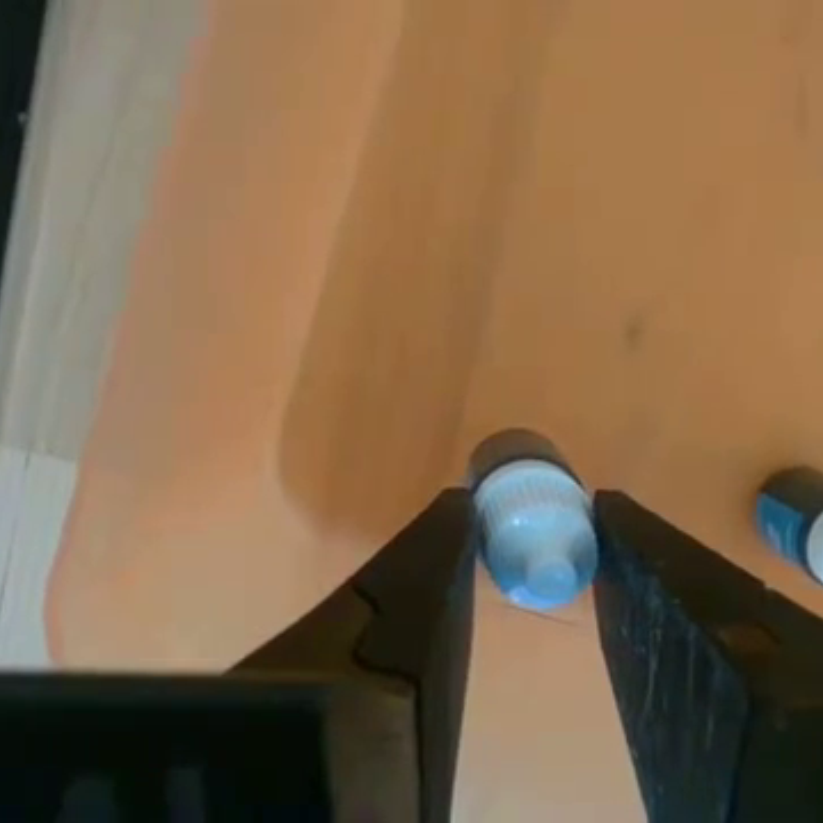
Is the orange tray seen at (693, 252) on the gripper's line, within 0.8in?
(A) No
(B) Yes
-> (A)
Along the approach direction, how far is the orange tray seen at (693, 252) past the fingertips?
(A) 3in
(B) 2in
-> (B)
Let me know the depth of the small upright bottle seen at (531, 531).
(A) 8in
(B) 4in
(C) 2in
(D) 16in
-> (B)
